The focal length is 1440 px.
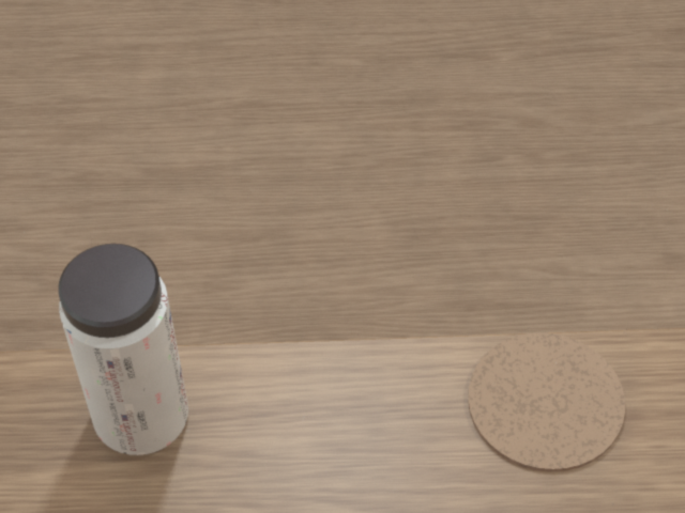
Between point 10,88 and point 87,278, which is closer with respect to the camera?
point 87,278

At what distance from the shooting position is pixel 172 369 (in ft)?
2.742

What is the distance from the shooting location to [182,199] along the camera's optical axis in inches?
82.56

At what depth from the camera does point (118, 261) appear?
0.788 m

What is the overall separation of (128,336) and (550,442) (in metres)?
0.276

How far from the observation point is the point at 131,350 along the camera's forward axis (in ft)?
2.576

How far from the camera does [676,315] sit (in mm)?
1976

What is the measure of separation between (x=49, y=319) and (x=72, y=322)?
4.036 feet

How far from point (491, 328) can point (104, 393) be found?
1.192 metres

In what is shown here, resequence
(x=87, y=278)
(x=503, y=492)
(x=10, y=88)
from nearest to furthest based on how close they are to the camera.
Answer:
(x=87, y=278)
(x=503, y=492)
(x=10, y=88)

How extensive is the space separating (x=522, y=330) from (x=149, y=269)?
1.233m

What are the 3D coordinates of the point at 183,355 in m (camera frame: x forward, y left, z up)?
(0.930, 0.103, -0.064)

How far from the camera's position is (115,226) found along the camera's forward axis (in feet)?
6.791

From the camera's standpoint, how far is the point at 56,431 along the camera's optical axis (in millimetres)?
898

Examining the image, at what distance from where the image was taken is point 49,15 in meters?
2.315

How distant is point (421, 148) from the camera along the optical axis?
7.054 ft

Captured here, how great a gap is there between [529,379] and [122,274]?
0.919 ft

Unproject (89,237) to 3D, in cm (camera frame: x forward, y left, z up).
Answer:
(205.8, 36.4, 2.7)

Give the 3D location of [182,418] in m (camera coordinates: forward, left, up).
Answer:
(0.884, 0.099, -0.100)

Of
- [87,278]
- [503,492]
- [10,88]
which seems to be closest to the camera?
[87,278]

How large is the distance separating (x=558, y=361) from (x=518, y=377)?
0.094 feet
